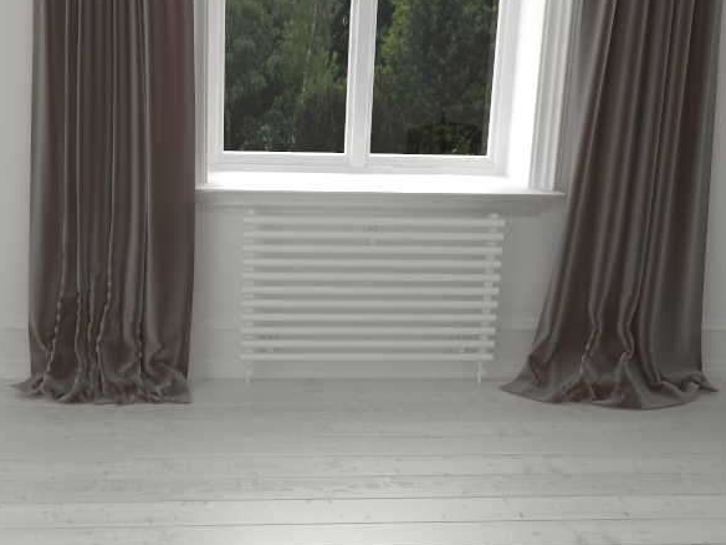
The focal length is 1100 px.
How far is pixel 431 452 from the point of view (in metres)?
3.29

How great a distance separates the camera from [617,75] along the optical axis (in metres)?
3.71

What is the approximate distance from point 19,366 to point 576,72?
2141 mm

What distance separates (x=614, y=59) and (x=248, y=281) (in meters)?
1.41

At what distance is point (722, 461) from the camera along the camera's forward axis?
11.0 ft

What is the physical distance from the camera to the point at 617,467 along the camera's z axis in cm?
326

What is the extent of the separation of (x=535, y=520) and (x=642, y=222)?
1.29 m

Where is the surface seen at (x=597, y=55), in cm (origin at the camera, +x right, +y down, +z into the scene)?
(75, -69, 364)

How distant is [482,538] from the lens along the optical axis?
277 centimetres

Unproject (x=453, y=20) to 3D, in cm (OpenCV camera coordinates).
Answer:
(32, -90, 405)

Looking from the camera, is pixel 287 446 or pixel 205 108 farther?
pixel 205 108

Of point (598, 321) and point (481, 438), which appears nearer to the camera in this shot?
point (481, 438)

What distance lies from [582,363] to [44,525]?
1.93 m

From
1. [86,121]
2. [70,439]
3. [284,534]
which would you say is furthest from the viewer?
[86,121]

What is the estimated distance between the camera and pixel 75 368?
362cm

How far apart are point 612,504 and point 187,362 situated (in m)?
1.47

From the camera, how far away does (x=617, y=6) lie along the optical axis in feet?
12.1

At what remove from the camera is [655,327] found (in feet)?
12.8

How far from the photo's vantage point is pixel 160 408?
3520 millimetres

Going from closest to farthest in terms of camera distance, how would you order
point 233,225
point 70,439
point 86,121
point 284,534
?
point 284,534 → point 70,439 → point 86,121 → point 233,225

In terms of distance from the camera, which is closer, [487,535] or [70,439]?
[487,535]

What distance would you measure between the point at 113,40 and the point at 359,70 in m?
0.95

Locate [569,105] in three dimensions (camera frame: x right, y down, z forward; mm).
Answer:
(697, -563, 3822)
